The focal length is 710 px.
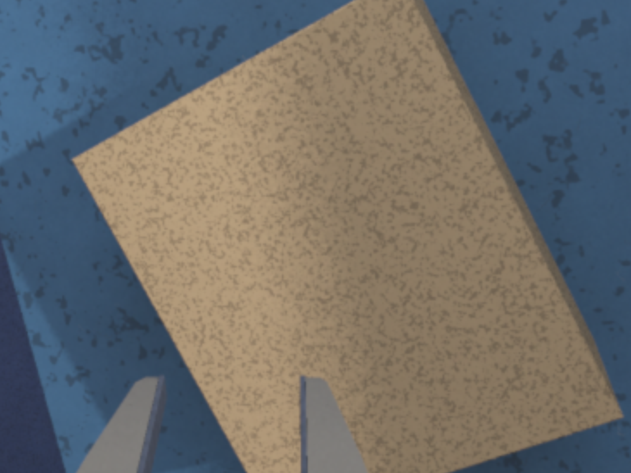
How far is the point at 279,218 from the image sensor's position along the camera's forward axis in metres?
0.237

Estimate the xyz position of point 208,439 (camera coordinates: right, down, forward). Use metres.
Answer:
(-0.050, 0.094, 0.340)

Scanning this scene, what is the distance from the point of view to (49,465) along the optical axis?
1.319 meters

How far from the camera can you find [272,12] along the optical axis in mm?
274

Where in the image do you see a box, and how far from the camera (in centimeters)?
[351, 256], 23.5 centimeters

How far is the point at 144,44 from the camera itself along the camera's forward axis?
28.9 centimetres

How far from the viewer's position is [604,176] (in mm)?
267

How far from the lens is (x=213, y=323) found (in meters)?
0.254

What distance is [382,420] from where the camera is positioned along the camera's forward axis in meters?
0.251

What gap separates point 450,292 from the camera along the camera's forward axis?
0.232m
